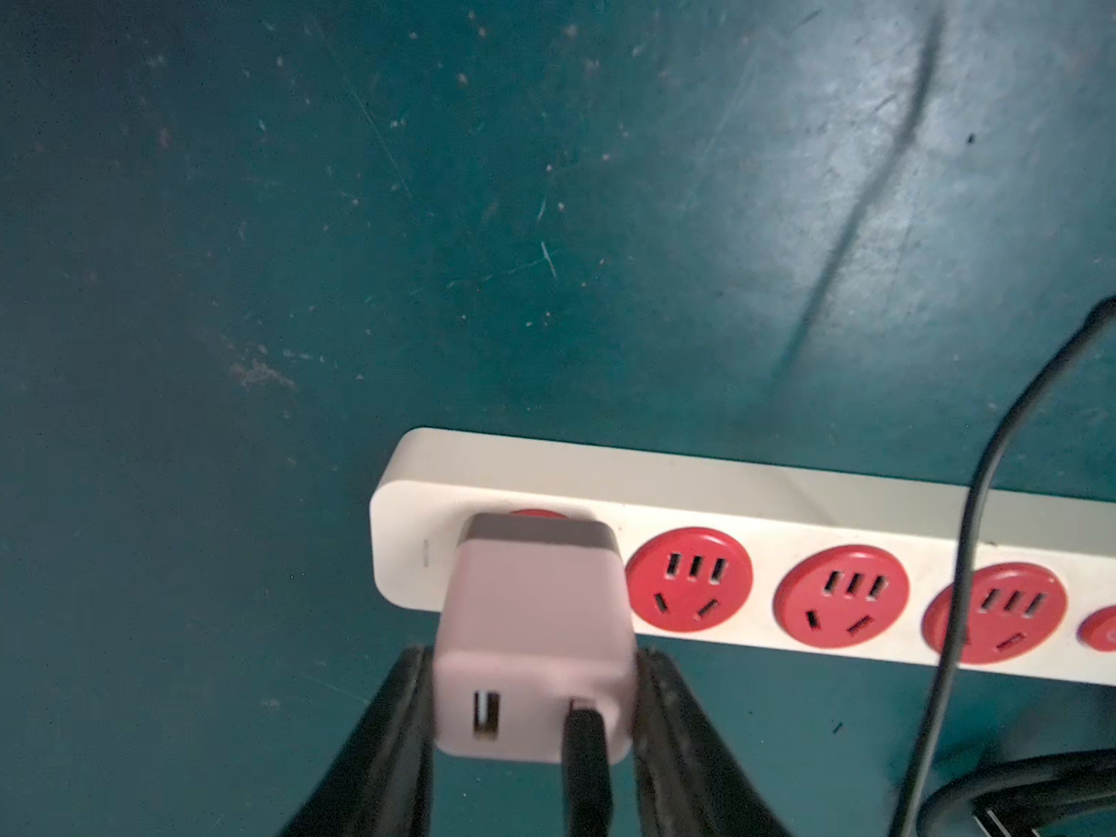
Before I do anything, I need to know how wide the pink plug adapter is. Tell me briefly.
3.8 centimetres or so.
